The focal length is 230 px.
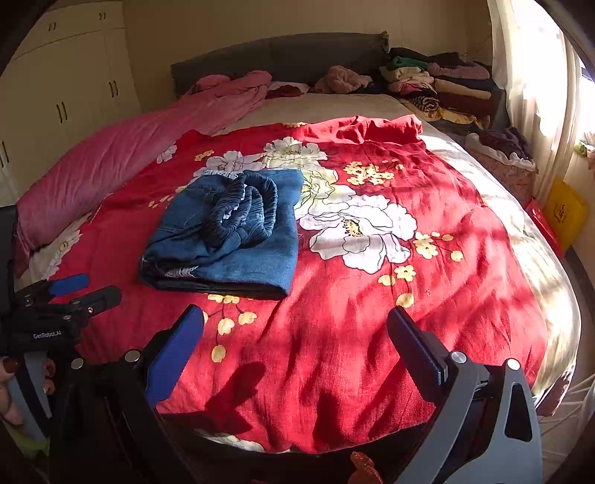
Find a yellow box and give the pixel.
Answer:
(565, 212)

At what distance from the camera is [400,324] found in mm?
95

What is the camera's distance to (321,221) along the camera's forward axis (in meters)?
0.28

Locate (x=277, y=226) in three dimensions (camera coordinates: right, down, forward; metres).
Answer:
(-0.021, -0.021, 0.264)

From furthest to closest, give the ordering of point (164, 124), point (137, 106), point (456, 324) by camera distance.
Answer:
point (137, 106) > point (164, 124) > point (456, 324)

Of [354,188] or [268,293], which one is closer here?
[268,293]

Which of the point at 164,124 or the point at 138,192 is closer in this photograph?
the point at 138,192

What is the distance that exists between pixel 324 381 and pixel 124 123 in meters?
0.89

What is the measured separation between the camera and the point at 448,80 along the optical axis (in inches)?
42.05

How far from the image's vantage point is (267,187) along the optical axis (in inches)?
11.50

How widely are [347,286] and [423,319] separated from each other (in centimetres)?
8.1

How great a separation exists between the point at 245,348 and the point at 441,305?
0.19 metres

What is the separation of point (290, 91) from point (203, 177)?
5.220 ft

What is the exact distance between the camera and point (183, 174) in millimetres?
457

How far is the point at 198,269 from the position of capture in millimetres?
229

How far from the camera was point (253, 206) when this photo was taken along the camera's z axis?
26.5cm

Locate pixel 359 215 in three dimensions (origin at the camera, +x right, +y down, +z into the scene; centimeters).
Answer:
(8.1, -3.7, 28.2)

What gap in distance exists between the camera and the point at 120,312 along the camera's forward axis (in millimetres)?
220
